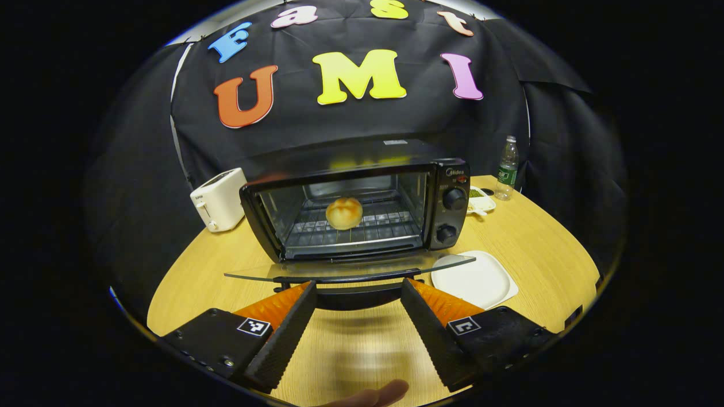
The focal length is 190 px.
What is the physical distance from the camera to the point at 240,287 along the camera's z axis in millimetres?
258

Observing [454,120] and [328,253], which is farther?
[454,120]

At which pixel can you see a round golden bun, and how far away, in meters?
(344, 213), 0.310 meters

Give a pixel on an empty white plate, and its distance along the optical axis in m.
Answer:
(476, 279), 0.228 m

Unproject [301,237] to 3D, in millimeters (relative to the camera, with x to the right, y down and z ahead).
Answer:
(-111, 71, 317)

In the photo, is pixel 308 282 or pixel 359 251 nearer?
pixel 308 282

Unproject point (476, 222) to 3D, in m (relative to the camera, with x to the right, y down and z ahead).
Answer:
(0.264, 0.049, 0.362)

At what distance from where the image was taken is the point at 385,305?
22.7 cm

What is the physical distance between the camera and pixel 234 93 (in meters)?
0.459

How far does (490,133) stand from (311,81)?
75.7cm

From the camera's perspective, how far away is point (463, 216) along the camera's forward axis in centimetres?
24.7

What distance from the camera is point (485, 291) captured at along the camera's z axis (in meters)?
0.202

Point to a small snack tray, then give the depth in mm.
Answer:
[481, 201], 409 mm

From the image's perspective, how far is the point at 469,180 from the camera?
0.216 metres

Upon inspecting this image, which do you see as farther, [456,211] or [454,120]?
[454,120]

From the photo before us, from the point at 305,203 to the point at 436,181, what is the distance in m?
0.312

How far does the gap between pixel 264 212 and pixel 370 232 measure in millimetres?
183

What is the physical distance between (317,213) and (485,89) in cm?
86.4

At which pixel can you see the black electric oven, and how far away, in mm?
(450, 202), 225 mm

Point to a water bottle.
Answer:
(506, 167)

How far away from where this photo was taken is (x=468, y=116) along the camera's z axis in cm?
57.5

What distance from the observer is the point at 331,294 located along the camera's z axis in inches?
5.18

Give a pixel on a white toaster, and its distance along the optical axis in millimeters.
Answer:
(219, 199), 385 millimeters
